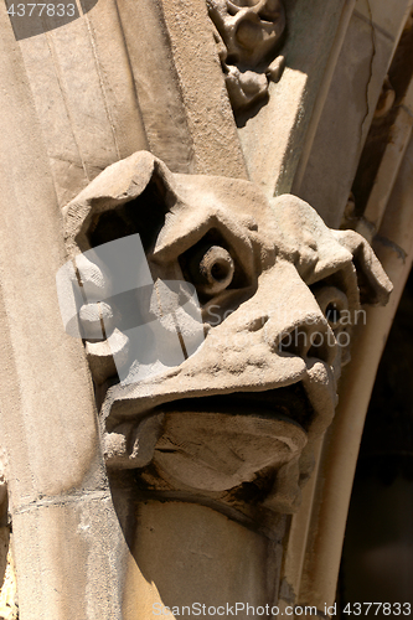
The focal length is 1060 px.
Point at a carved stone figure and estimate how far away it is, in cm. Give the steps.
Pixel: (242, 330)
Endpoints: (187, 176), (257, 513)
Span in the image = √((257 − 187)² + (513 − 176)²) = 344 px
Actual span ≈ 40.0 cm
Distance = focal length × actual span / span in the image = 1060 × 40.0 / 344 = 123.3 cm
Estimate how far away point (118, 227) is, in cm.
123.0
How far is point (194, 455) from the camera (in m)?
1.287
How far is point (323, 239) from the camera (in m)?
1.337
